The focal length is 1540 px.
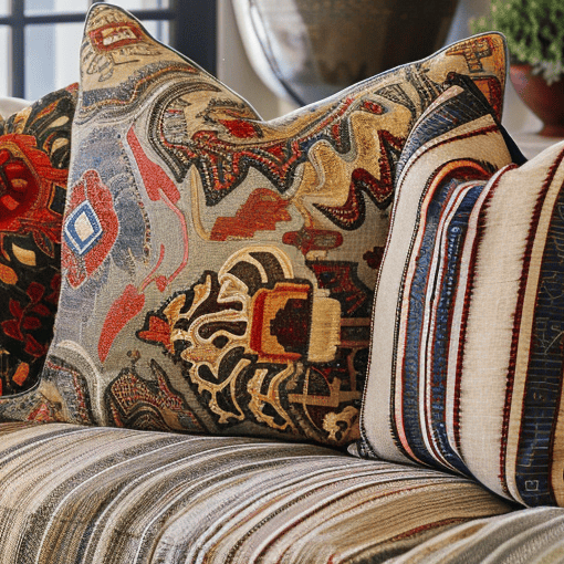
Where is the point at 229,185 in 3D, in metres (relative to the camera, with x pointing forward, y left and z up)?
(1.63, 0.06, 0.10)

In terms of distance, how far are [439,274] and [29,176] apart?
0.64 meters

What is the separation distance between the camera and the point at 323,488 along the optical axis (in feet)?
4.52

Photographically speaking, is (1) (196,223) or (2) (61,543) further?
(1) (196,223)

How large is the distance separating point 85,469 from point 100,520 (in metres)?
0.10

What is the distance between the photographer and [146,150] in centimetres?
168

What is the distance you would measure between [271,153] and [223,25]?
2398 millimetres

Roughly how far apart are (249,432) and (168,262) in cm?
20

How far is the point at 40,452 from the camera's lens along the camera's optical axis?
1.53 meters

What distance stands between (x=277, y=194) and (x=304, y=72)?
1964 mm

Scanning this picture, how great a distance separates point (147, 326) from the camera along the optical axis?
1.62 metres

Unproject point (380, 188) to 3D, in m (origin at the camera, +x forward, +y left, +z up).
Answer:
(1.59, -0.10, 0.10)

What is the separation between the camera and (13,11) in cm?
357

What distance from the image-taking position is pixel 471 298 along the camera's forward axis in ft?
4.49

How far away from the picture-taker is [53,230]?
1.83 m

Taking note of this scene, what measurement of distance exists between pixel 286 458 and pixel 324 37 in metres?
2.09

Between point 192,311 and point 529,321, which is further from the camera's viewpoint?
point 192,311

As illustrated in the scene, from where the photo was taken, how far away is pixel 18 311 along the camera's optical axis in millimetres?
1806

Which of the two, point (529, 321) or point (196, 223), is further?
point (196, 223)

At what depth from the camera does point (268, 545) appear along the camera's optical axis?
4.17ft

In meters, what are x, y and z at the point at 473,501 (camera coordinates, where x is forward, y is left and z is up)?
(1.38, -0.17, -0.20)
